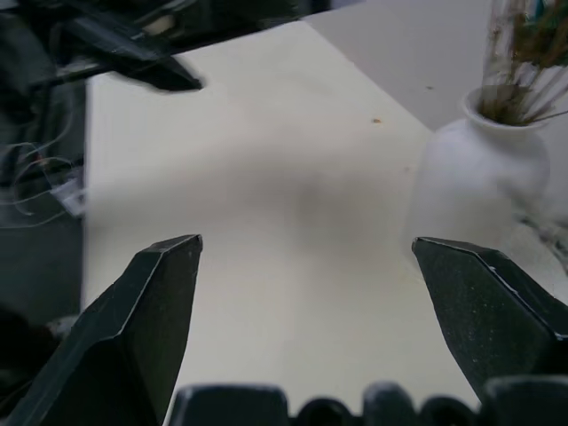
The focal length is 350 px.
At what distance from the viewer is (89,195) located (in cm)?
40.4

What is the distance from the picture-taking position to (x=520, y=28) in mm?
174

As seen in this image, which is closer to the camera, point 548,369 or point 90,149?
point 548,369

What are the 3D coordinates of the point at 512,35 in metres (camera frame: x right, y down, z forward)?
(0.119, -0.090, 0.178)

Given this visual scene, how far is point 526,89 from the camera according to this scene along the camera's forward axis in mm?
194

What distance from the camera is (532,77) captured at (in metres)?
0.190

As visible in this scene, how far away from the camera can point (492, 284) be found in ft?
0.227

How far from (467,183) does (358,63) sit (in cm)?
38.8

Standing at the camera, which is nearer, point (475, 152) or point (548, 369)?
point (548, 369)

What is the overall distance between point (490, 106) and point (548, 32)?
4.7cm

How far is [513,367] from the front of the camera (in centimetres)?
6.4

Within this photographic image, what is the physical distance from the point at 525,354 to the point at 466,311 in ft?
0.054

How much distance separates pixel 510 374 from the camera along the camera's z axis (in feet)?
0.213

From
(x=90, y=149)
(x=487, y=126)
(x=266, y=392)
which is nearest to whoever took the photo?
(x=266, y=392)

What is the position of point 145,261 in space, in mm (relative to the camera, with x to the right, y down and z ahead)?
(-27, 10, 72)

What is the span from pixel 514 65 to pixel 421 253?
15.2 cm

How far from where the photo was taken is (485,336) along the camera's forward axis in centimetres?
7.1

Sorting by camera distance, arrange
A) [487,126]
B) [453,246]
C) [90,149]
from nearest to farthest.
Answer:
[453,246], [487,126], [90,149]

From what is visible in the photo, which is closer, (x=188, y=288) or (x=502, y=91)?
(x=188, y=288)

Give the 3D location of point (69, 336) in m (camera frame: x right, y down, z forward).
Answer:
(-0.034, 0.020, 0.057)

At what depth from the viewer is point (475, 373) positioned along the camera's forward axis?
75 mm
